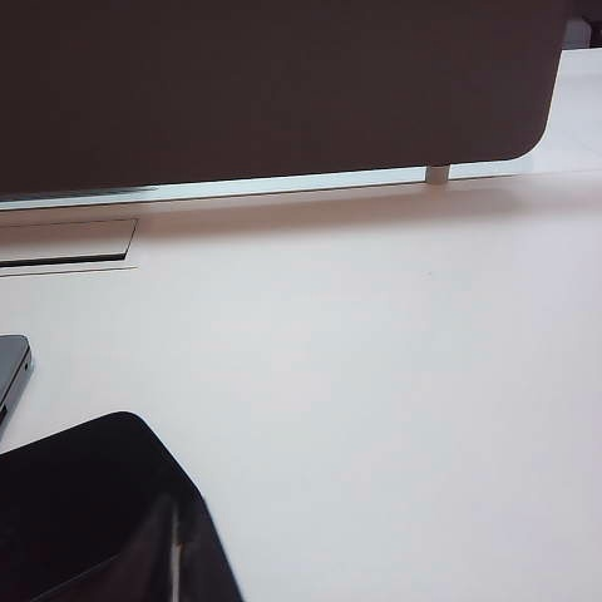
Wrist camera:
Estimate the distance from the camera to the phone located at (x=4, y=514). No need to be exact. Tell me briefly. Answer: Maybe 25 cm.
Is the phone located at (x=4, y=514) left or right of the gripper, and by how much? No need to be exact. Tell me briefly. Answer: 9 cm to the left or so.
